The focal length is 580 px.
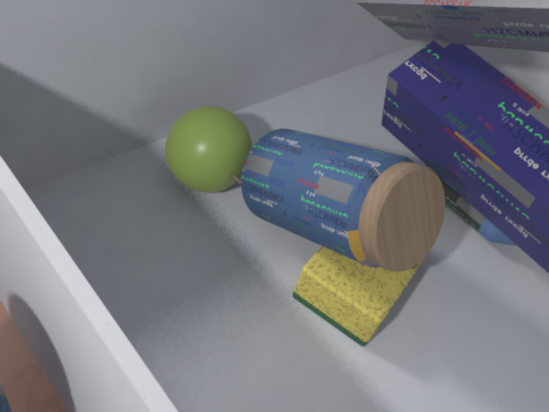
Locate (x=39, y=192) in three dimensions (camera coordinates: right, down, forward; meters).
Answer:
(-0.185, -0.010, 0.456)

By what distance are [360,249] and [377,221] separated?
2.9cm

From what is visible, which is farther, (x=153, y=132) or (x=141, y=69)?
(x=153, y=132)

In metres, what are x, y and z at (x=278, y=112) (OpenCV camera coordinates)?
(0.004, -0.093, 0.580)

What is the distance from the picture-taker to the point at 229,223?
0.47 m

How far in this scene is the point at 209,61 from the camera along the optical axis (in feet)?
1.62

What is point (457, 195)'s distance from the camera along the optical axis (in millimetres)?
503

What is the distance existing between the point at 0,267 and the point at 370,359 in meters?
0.25

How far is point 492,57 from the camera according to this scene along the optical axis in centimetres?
69.7

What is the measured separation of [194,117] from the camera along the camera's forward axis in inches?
17.67

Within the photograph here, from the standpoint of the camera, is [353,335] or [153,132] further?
[153,132]

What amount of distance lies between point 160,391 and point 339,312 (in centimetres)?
23.0

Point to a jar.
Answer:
[345, 197]

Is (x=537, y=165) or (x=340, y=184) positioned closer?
(x=340, y=184)

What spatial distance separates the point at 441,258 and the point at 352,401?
16.0 centimetres

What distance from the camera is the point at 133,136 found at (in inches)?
19.52

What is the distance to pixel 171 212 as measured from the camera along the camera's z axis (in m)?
0.47

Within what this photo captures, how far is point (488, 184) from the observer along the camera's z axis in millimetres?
439
